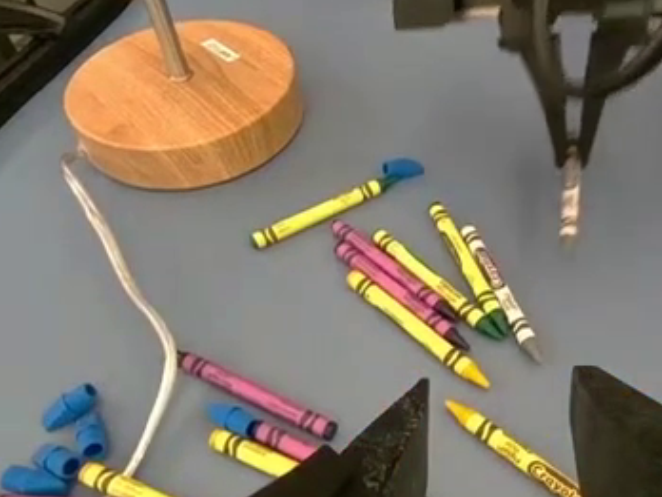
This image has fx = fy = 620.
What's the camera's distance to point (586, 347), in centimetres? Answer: I'd estimate 27.5 cm.
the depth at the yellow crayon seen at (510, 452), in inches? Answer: The depth is 9.5 in.
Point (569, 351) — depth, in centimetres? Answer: About 27.5 cm from the camera.
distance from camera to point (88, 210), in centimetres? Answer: Roughly 35.0 cm.
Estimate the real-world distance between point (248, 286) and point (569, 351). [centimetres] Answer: Looks like 16.4 cm.
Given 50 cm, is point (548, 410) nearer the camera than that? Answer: Yes
